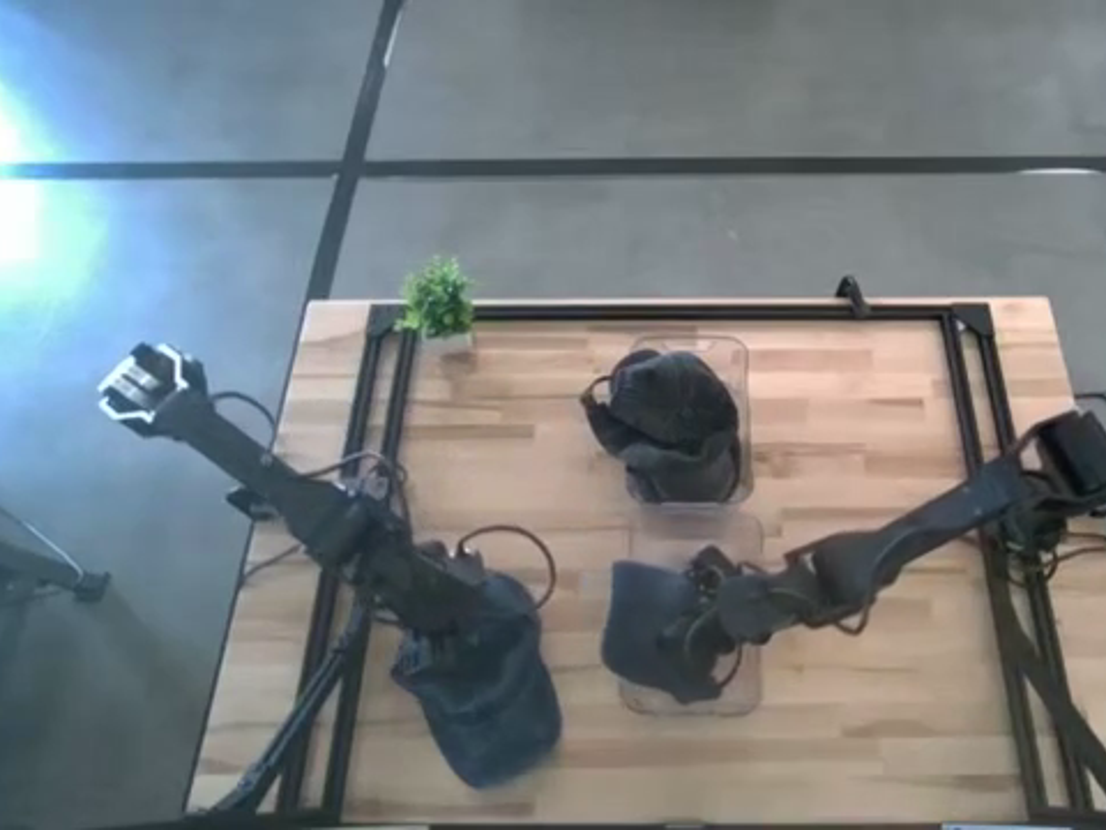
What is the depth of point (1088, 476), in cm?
66.4
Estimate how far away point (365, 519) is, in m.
0.727
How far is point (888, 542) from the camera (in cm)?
72.2
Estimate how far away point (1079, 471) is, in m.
0.670
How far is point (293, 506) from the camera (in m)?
0.710
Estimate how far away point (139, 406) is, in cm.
73.1
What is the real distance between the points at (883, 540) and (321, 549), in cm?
54.7
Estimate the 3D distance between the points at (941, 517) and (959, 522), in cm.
1.7
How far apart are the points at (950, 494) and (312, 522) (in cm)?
61.1
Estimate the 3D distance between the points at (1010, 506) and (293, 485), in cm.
67.5
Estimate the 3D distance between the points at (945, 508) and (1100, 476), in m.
0.135
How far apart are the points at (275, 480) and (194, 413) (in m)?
0.097
